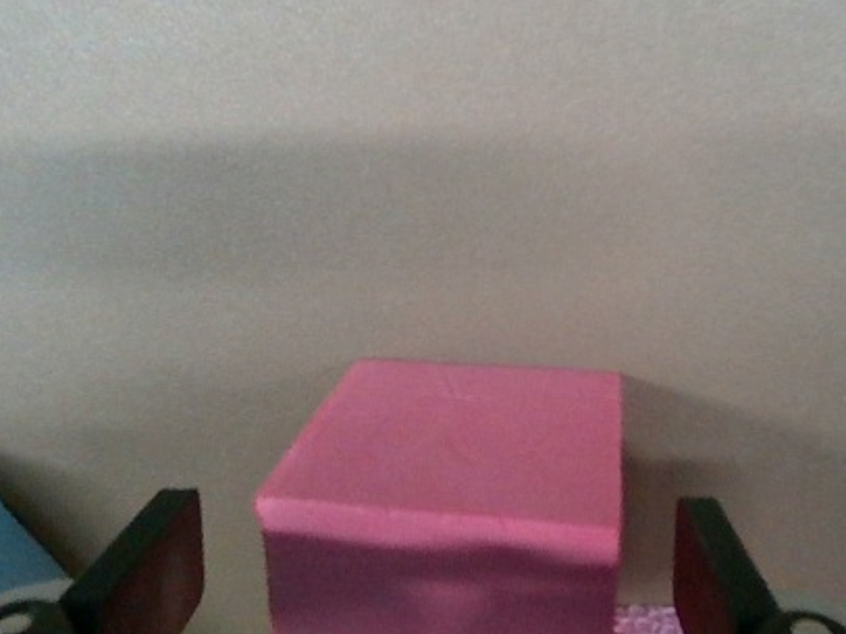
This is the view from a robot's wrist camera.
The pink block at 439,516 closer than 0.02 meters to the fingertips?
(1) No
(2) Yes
(1)
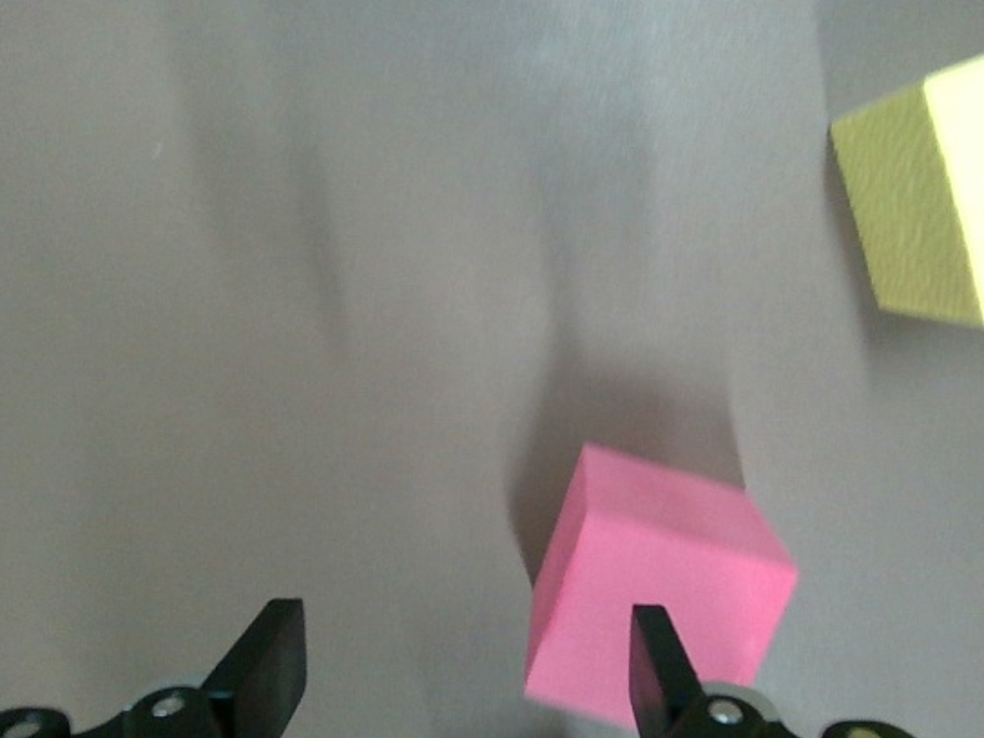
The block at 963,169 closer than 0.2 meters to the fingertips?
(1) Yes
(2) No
(1)
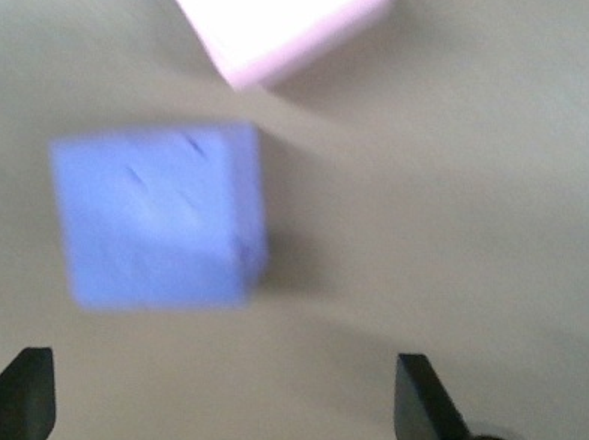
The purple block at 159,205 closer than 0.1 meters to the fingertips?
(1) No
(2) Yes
(2)
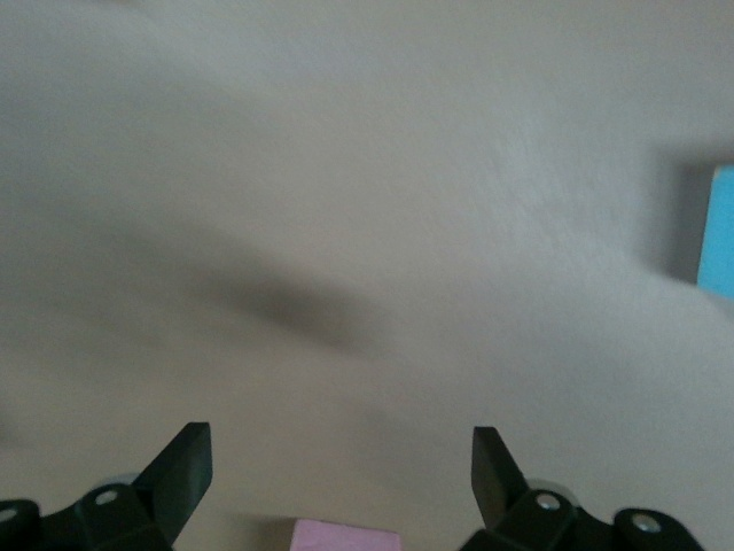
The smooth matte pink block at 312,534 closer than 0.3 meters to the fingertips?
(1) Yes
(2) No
(1)
